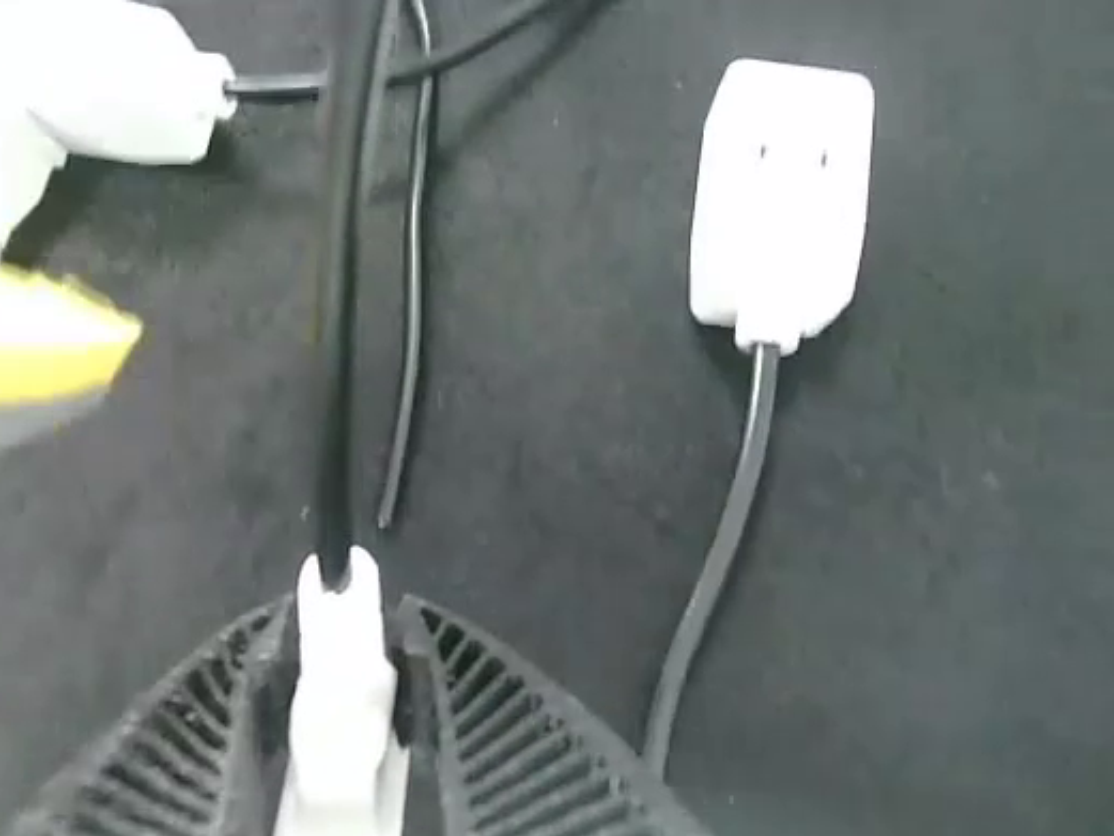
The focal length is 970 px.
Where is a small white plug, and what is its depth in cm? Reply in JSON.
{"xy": [336, 832], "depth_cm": 12.2}
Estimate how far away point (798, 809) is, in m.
0.178
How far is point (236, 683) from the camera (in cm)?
10.9
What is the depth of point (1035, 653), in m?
0.183
